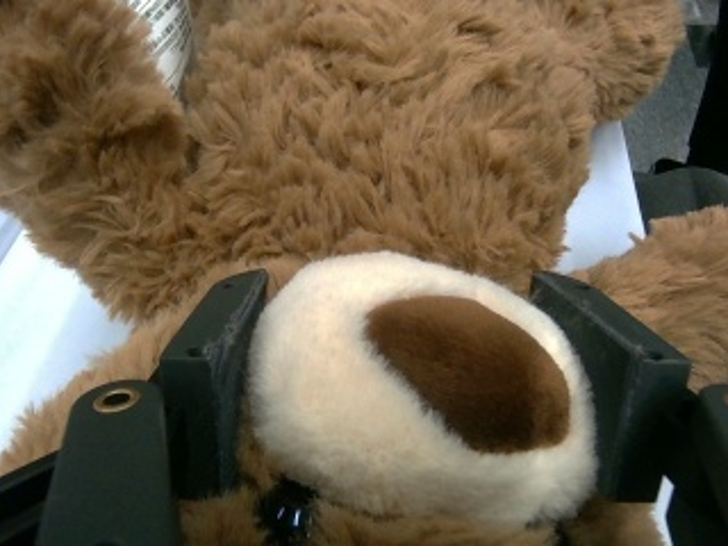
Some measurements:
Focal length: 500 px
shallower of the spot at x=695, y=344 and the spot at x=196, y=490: the spot at x=196, y=490
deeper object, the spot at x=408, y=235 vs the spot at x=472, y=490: the spot at x=408, y=235
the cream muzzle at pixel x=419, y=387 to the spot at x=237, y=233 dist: 9.5 cm
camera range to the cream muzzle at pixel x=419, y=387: 7.4 cm
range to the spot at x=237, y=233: 15.1 cm
